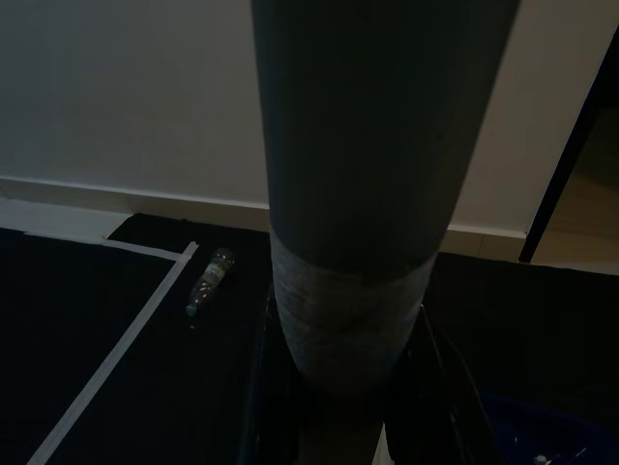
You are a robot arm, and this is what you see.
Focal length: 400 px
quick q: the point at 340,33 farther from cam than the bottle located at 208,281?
Nope.
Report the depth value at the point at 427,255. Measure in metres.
0.059 metres.
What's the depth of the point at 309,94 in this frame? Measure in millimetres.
52 millimetres.
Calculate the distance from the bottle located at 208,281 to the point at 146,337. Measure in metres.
0.172 metres.
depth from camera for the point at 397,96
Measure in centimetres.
4.9 centimetres.
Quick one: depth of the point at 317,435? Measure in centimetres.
7.3 centimetres.
